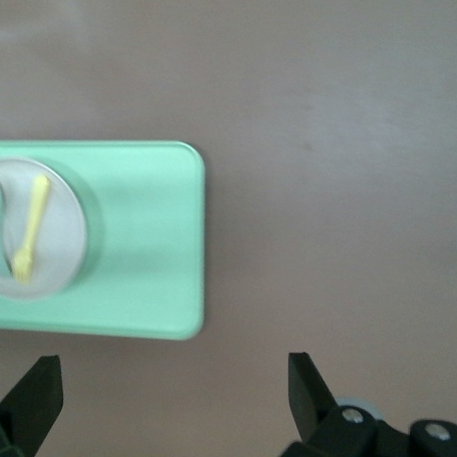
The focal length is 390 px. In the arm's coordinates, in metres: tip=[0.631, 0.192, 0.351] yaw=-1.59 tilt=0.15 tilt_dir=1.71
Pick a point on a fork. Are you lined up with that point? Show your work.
Fork: at (24, 256)
Where the gripper would land: (229, 227)
Gap right in the image ≈ -0.283 m
Gap up in the image ≈ -0.042 m
Image right, in the arm's axes = (cos(yaw), sin(yaw)) = (cos(-1.59), sin(-1.59)) = (-0.019, -1.000)
Image up, in the arm's axes = (-sin(yaw), cos(yaw)) = (1.000, -0.019)
Move = gap right × image right + gap up × image up = -0.283 × (-0.019, -1.000) + (-0.042) × (1.000, -0.019) = (-0.037, 0.284) m
New position = tip + move = (0.631, 0.192) + (-0.037, 0.284) = (0.594, 0.476) m
Distance to move = √((-0.037)² + 0.284²) = 0.286 m
Lined up (within 0.02 m)? 0.286 ≥ 0.02, so no
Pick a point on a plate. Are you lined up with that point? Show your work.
Plate: at (62, 241)
Where the gripper would land: (229, 227)
Gap right in the image ≈ -0.231 m
Gap up in the image ≈ -0.021 m
Image right, in the arm's axes = (cos(yaw), sin(yaw)) = (cos(-1.59), sin(-1.59)) = (-0.019, -1.000)
Image up, in the arm's axes = (-sin(yaw), cos(yaw)) = (1.000, -0.019)
Move = gap right × image right + gap up × image up = -0.231 × (-0.019, -1.000) + (-0.021) × (1.000, -0.019) = (-0.017, 0.231) m
New position = tip + move = (0.631, 0.192) + (-0.017, 0.231) = (0.614, 0.423) m
Distance to move = √((-0.017)² + 0.231²) = 0.232 m
Lined up (within 0.02 m)? 0.232 ≥ 0.02, so no
